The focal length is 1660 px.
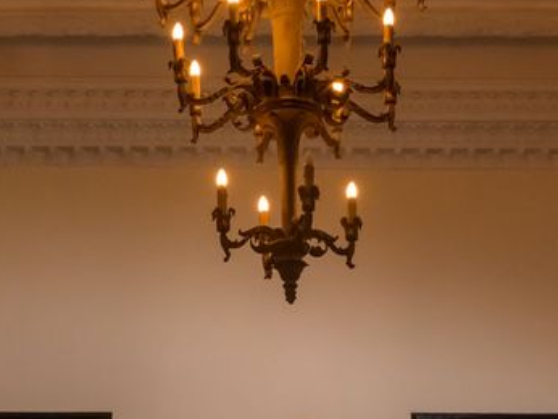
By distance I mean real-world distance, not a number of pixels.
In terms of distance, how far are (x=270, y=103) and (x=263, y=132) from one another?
0.19 m

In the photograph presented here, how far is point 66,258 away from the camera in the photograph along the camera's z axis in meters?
13.5

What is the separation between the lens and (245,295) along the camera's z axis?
44.1 feet

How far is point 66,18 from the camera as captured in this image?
13.4 meters

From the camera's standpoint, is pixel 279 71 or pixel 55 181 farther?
pixel 55 181

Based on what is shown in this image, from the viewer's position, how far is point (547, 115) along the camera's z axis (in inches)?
542

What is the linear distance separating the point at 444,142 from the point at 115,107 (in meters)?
2.76

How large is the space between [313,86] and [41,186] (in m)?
7.13

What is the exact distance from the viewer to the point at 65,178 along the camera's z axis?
1381 centimetres

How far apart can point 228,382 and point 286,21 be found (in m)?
6.42

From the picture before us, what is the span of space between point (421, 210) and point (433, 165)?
17.1 inches

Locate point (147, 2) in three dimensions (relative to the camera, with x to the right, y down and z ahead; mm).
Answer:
(-1053, -1659, 13248)

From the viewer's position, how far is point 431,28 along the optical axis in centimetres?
1346

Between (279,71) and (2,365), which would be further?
(2,365)

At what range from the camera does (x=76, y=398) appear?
1317cm

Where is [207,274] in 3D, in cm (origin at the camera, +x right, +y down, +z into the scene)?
(-58, 53, 1349)

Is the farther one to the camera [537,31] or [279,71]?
[537,31]

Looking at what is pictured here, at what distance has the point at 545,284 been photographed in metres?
13.5

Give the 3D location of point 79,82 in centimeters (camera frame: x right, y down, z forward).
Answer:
(-165, -105, 1374)

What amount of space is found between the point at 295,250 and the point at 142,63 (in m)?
7.23

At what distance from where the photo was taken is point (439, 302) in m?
13.4
